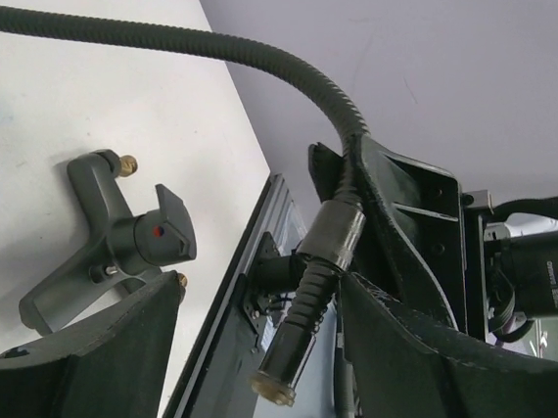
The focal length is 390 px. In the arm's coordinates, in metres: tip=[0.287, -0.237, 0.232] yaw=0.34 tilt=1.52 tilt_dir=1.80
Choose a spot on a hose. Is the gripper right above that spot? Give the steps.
Hose: at (145, 35)
Where the gripper would land: (259, 279)
Error right in the image ≈ -0.051 m
Error up in the image ≈ 0.117 m
Image right, in the arm's axes = (cos(yaw), sin(yaw)) = (cos(0.34), sin(0.34)) = (0.943, 0.333)
Image up, in the arm's axes = (-sin(yaw), cos(yaw)) = (-0.333, 0.943)
Move = error right × image right + error up × image up = -0.051 × (0.943, 0.333) + 0.117 × (-0.333, 0.943) = (-0.087, 0.093) m
New position = tip + move = (0.287, -0.237) + (-0.087, 0.093) = (0.200, -0.144) m
Length of the move = √((-0.087)² + 0.093²) = 0.127 m
Lined up (within 0.02 m)? 0.127 ≥ 0.02, so no
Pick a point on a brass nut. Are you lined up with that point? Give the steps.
Brass nut: at (273, 389)
Where the gripper would land: (259, 279)
Error right in the image ≈ -0.006 m (measured in the arm's xy plane; from this camera angle, the point appears right of the landing spot)
Error up in the image ≈ -0.042 m
Image right, in the arm's axes = (cos(yaw), sin(yaw)) = (cos(0.34), sin(0.34)) = (0.943, 0.333)
Image up, in the arm's axes = (-sin(yaw), cos(yaw)) = (-0.333, 0.943)
Move = error right × image right + error up × image up = -0.006 × (0.943, 0.333) + (-0.042) × (-0.333, 0.943) = (0.008, -0.042) m
New position = tip + move = (0.287, -0.237) + (0.008, -0.042) = (0.295, -0.279) m
Length of the move = √(0.008² + (-0.042)²) = 0.043 m
Lined up (within 0.02 m)? 0.043 ≥ 0.02, so no
